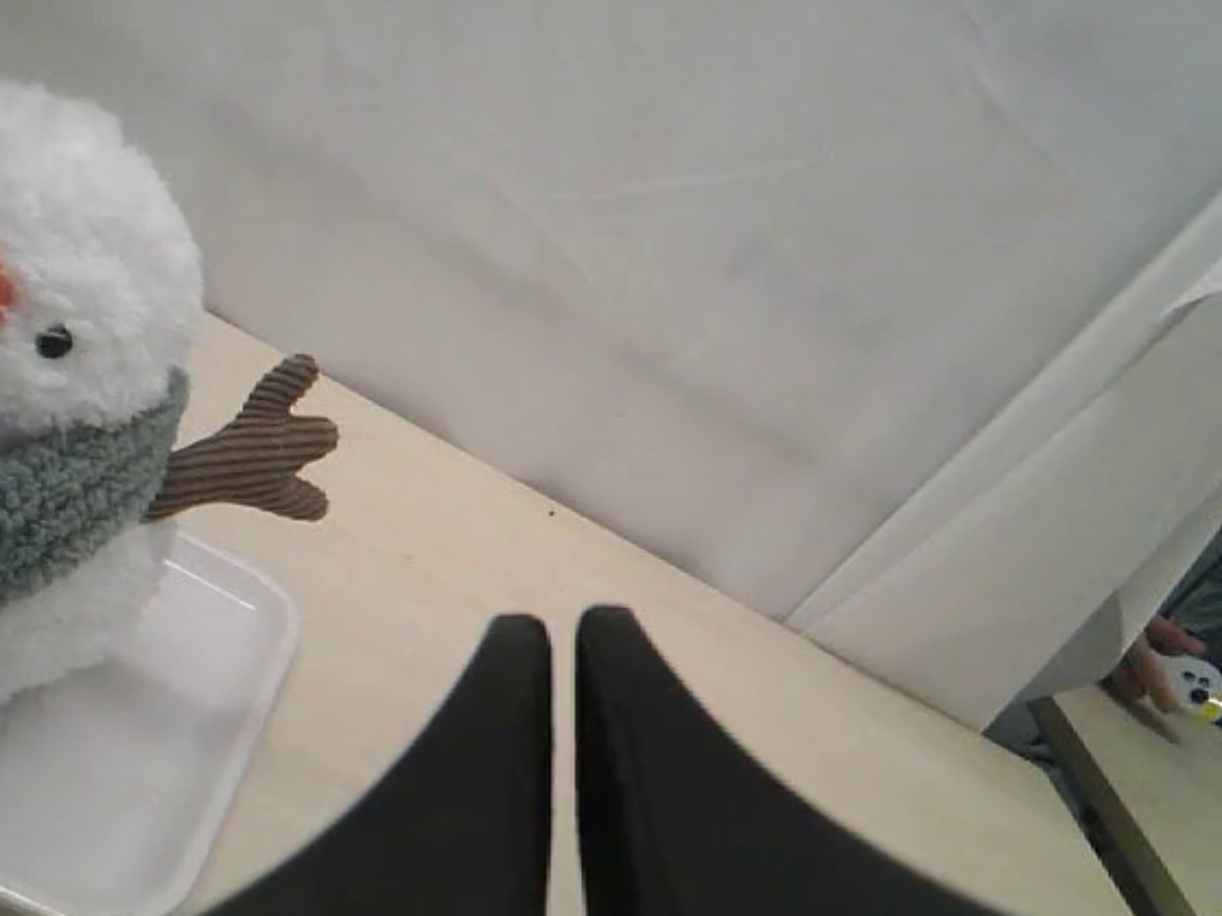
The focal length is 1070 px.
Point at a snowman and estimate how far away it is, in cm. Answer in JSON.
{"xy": [14, 261], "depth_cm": 26.7}
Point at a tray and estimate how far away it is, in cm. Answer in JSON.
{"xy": [73, 803], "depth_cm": 34.5}
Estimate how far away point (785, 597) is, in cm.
80.0
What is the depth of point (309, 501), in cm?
36.3
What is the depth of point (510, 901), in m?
0.062
